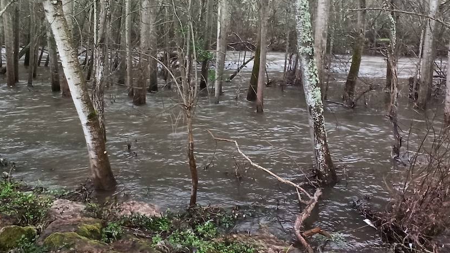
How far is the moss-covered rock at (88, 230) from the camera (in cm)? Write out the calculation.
Opposite edges: (75, 231), (102, 234)
Real span ~ 32.6 cm
Apparent span = sqrt((102 - 75)**2 + (234 - 231)**2) = 27 px
Focal length ~ 380 px
Depth = focal length * real span / apparent span = 380 * 32.6 / 27 = 458.8 cm
